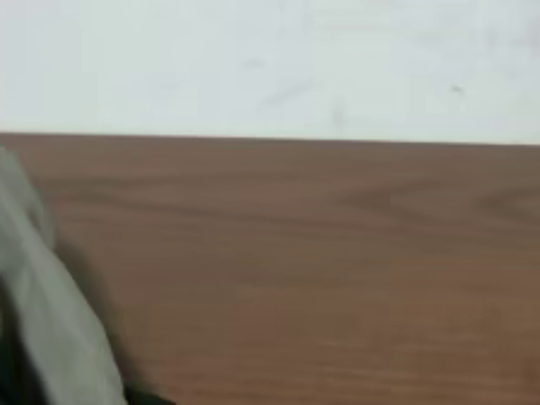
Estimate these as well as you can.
Can you tell how far point (39, 15) is from the camera? I need it in meters.
0.624 m

Can you tell how far point (329, 357) is from the camera? I need it in meters.
0.383 m

Can you tell how far point (66, 174) is from the camera? I need it in meters.
0.596 m

Can you tell how far point (114, 201) is from the camera? I need it in meters.
0.552 m

Can you tell how far point (497, 389) is from the camera? I need it in meters.
0.351 m

Can you tell how far point (357, 42) is from the camera? I need it in meters.
0.589 m

